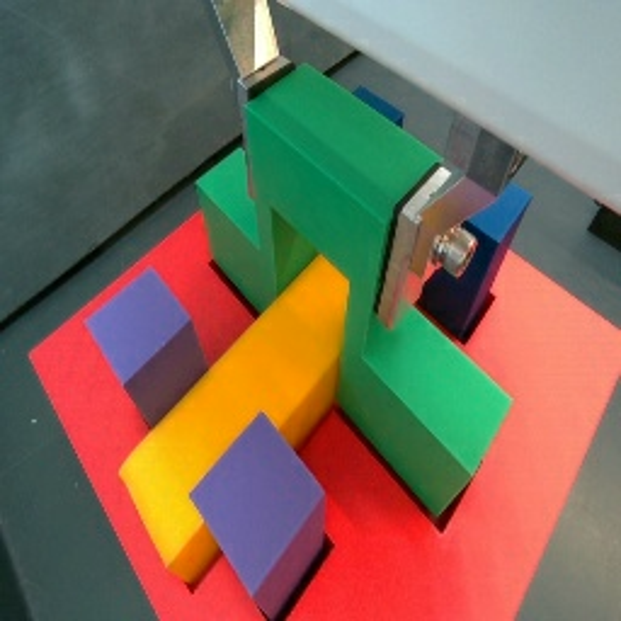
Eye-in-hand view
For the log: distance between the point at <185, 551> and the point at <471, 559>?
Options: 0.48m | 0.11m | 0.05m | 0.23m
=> 0.11m
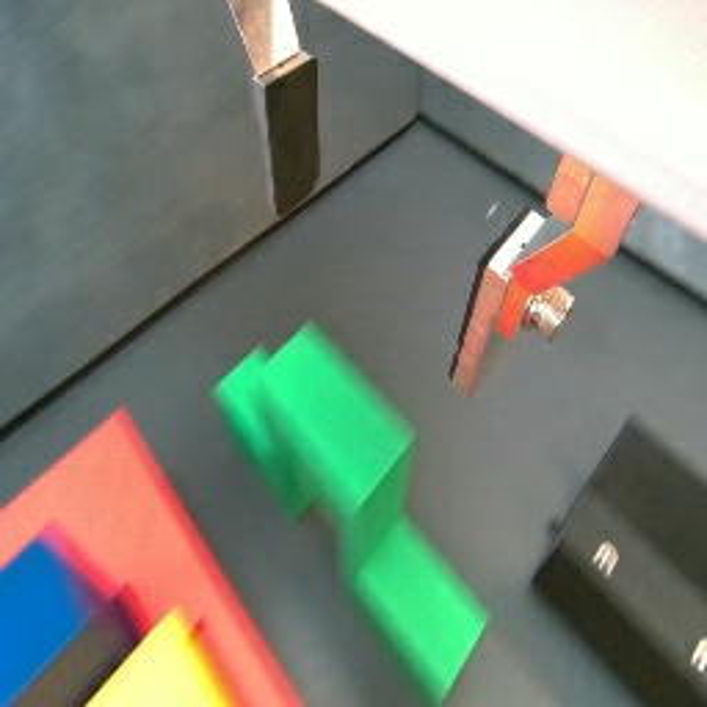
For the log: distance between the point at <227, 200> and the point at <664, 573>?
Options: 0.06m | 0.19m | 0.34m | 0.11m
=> 0.34m
